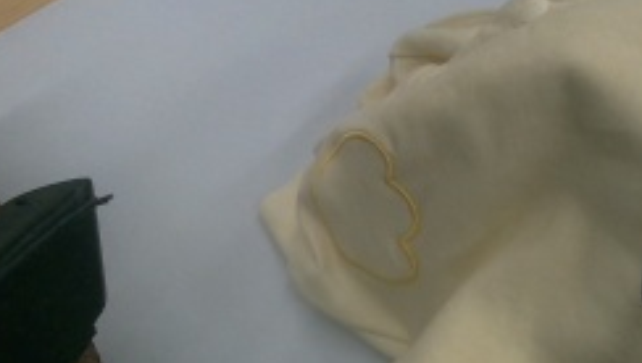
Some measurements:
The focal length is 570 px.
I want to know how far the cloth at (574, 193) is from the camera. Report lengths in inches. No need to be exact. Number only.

6

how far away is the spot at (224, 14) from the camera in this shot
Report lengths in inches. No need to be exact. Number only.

15

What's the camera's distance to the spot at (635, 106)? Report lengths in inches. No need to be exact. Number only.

5

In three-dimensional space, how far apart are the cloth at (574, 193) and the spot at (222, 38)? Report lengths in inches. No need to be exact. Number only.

10

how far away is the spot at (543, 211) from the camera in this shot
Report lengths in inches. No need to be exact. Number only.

7

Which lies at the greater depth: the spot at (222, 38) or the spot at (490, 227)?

spot at (222, 38)

